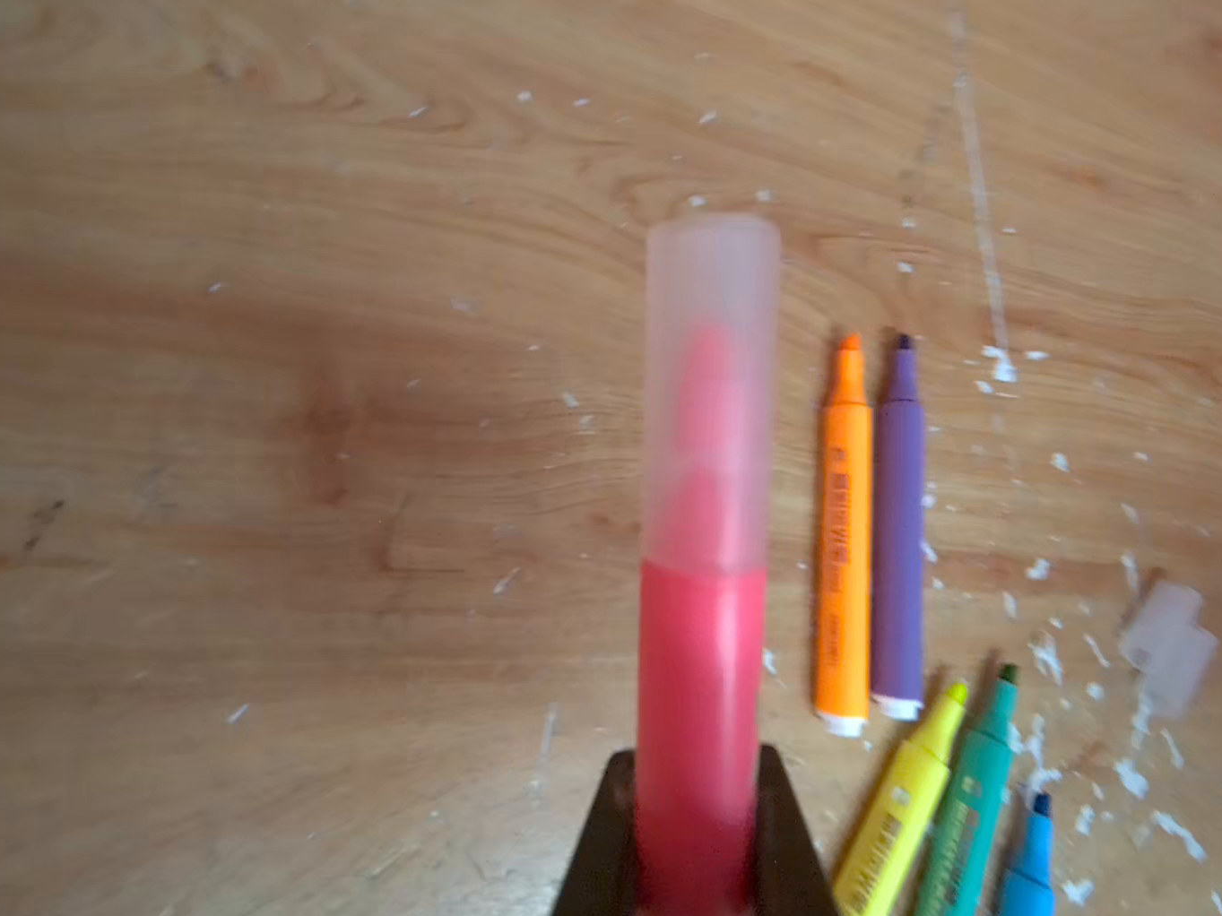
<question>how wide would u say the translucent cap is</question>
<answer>around 1.6 centimeters</answer>
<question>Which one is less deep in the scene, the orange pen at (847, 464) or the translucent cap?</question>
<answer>the translucent cap</answer>
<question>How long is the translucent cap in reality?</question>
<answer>around 4.2 centimeters</answer>
